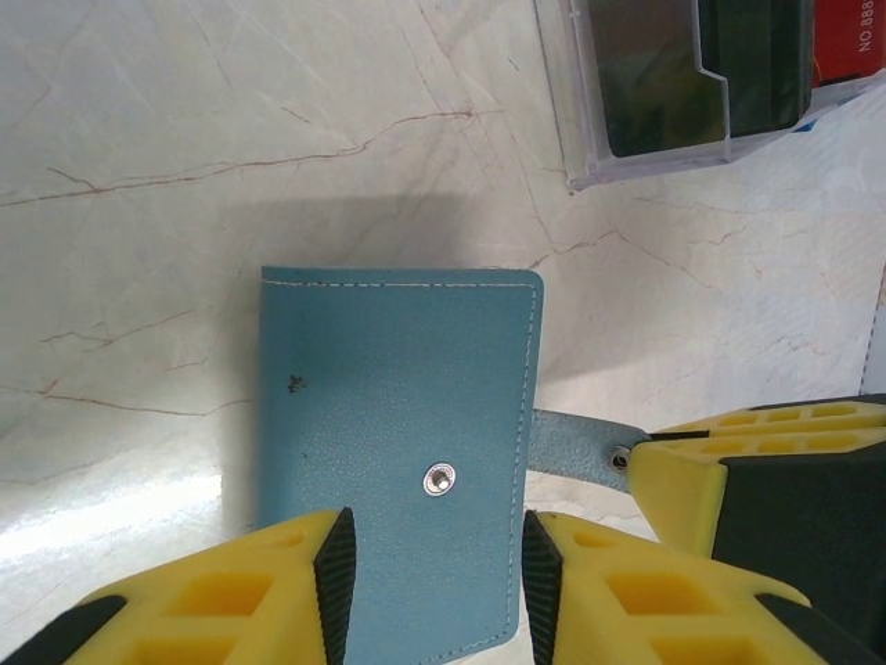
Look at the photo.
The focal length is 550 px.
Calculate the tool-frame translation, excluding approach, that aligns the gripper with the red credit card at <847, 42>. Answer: Right by 12.8 centimetres, then up by 8.0 centimetres
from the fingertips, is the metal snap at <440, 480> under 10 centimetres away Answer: Yes
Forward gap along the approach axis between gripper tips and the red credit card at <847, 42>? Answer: 12.2 centimetres
